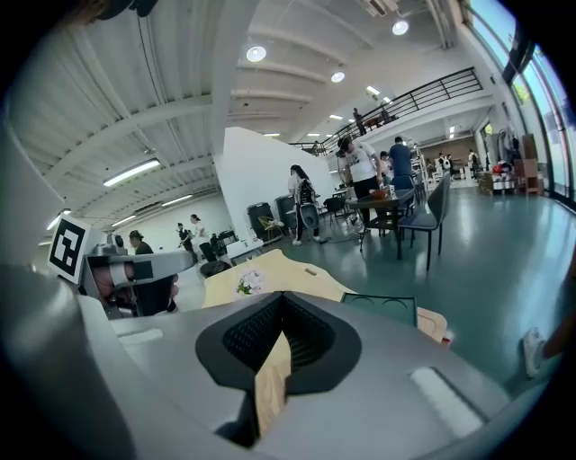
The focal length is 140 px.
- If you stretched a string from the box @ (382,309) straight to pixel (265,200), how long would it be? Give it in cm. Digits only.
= 351.1
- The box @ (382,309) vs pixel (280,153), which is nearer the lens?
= box @ (382,309)
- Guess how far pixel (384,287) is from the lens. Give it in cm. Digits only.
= 95.6
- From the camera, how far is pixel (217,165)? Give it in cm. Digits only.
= 260.2
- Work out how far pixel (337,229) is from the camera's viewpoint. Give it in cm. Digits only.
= 286.8
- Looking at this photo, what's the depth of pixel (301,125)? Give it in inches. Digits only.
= 270.2
